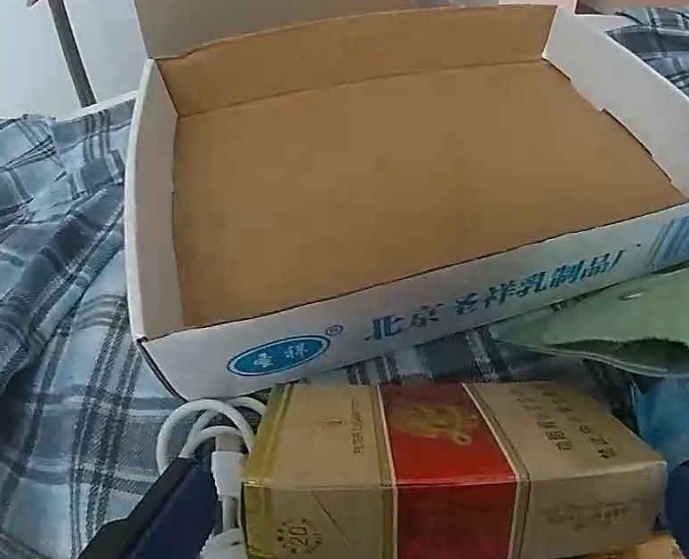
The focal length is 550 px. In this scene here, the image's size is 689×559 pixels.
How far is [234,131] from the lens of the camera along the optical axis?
0.887 ft

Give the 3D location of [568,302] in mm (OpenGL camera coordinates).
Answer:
(80, -8, -184)

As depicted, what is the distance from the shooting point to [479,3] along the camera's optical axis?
1195 millimetres

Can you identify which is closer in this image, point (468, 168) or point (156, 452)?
point (156, 452)

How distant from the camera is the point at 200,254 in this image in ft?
0.70

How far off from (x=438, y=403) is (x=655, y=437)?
63 millimetres

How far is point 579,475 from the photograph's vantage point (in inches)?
3.75

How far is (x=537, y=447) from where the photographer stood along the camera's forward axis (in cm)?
10.7

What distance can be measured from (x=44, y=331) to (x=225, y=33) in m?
0.87

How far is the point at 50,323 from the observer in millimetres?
200

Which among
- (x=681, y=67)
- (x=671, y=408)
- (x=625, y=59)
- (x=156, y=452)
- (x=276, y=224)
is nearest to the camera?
(x=671, y=408)

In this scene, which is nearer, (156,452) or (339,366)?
(156,452)

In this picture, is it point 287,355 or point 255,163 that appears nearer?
point 287,355

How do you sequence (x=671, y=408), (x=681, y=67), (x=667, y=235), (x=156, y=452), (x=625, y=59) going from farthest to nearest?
1. (x=681, y=67)
2. (x=625, y=59)
3. (x=667, y=235)
4. (x=156, y=452)
5. (x=671, y=408)

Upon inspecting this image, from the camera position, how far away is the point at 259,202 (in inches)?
9.17

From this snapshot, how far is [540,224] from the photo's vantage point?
21.3 cm

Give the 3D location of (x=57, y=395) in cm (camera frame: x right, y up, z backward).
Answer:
(-10.7, -4.0, -17.8)

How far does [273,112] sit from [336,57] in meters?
0.05

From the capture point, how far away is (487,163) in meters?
0.24

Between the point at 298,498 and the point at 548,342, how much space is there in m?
0.10

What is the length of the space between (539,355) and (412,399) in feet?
0.21

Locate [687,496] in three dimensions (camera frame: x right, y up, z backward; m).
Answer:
(0.065, -0.042, -0.084)

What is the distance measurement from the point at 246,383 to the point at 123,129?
0.667 feet
